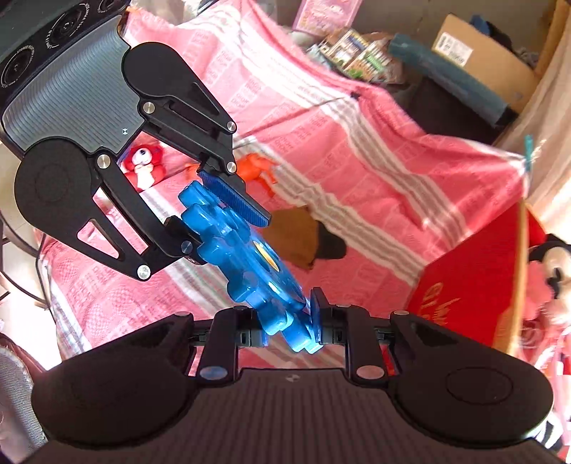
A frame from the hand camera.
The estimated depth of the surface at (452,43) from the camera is 42.7 centimetres.
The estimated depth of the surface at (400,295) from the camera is 44.0 centimetres.
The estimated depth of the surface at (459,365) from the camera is 5.0 centimetres.
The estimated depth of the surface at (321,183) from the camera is 54.7 centimetres.
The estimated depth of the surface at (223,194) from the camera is 14.7 centimetres.
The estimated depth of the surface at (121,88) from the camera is 9.4 centimetres.
